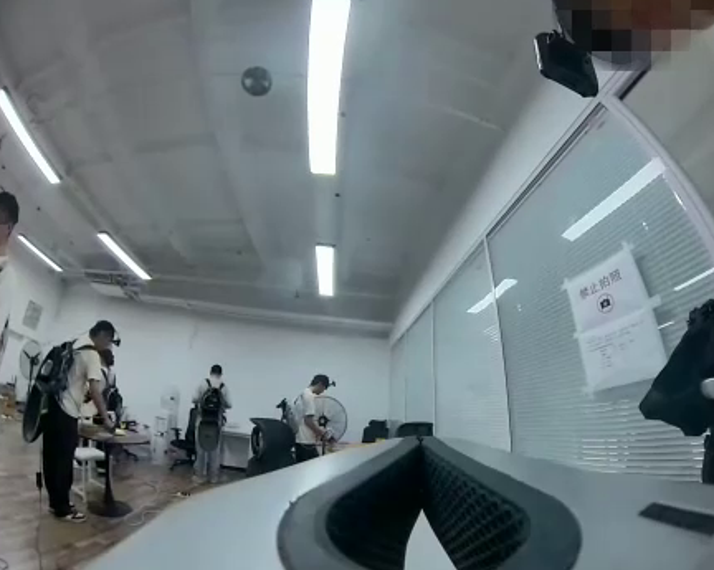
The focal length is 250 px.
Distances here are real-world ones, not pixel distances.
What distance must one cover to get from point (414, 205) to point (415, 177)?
0.411 m

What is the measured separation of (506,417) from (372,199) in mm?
2698

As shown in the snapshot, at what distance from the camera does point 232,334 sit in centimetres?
445.5

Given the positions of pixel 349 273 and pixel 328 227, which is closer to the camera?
pixel 328 227

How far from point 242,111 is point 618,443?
3.471m

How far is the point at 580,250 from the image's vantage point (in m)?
0.741

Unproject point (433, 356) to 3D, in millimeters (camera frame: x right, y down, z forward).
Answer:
(733, 696, 2284)

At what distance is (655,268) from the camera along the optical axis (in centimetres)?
41.7

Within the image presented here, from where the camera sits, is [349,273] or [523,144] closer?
[523,144]

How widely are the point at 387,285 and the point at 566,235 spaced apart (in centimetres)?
381.7

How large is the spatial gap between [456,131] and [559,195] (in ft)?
4.874

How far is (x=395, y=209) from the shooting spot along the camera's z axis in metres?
3.070

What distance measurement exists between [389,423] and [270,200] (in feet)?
12.952

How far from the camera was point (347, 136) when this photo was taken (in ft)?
7.701

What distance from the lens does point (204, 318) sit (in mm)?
4517

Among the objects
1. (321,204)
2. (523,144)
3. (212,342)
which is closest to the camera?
(523,144)

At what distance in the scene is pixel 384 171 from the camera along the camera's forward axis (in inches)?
103.22

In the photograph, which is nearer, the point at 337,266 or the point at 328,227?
the point at 328,227

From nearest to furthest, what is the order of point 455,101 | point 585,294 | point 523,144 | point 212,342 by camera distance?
point 585,294
point 523,144
point 455,101
point 212,342

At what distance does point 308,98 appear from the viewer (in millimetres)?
1369

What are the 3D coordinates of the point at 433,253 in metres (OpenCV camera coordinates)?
(0.816, -0.355, 2.617)

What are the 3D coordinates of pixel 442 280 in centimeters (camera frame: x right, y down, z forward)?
(79.6, -5.8, 227.2)

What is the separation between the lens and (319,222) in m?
3.529
